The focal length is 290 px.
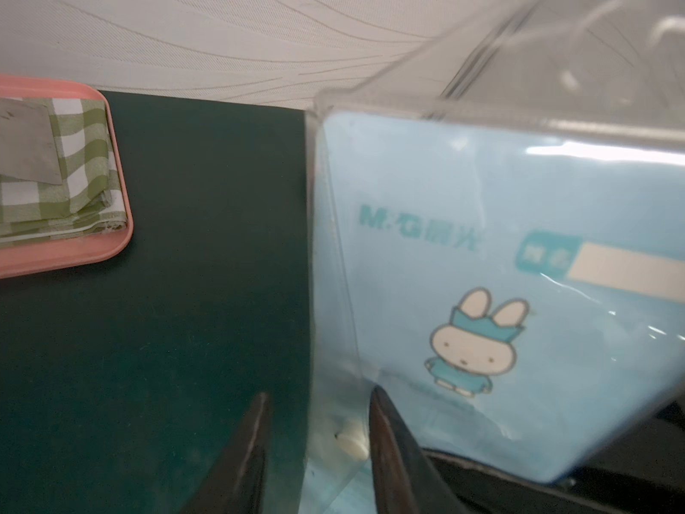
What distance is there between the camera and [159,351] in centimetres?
24.1

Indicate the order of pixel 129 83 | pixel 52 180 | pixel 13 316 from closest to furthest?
pixel 13 316
pixel 52 180
pixel 129 83

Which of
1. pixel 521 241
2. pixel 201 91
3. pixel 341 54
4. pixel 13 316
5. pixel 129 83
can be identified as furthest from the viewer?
pixel 341 54

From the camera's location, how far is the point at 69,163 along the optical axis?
0.260 meters

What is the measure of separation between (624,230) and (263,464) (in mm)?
102

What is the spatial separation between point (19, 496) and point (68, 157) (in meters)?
0.263

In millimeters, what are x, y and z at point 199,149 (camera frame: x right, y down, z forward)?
(-187, -131, 356)

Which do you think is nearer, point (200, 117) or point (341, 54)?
point (200, 117)

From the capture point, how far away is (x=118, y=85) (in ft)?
1.109

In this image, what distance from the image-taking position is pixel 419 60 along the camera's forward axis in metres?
0.547

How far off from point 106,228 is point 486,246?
317 mm

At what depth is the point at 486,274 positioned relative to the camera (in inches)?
2.61

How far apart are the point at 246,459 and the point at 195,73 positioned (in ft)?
1.488

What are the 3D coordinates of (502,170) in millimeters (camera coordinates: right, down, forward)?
(30, -16, 58)

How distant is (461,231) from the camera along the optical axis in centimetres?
6.4

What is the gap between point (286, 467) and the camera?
251 millimetres

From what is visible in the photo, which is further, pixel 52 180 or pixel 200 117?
pixel 200 117

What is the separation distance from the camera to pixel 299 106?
19.67 inches

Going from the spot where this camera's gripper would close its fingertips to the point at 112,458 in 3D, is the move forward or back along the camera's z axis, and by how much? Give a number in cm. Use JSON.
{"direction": "forward", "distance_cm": 10.3}

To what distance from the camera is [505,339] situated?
7.7 centimetres

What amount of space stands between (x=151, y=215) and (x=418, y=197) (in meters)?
0.316

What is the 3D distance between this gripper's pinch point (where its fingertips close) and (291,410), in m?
0.202

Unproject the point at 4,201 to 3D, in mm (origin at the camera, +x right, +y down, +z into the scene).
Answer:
(-295, -45, 224)

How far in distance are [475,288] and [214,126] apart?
16.57 inches

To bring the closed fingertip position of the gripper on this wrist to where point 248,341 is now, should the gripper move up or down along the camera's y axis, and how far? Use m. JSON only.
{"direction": "down", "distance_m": 0.030}

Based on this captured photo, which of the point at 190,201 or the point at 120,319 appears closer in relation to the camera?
the point at 120,319

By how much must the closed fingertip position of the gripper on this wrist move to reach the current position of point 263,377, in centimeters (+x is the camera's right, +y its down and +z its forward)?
(-6.8, 6.0, 17.8)
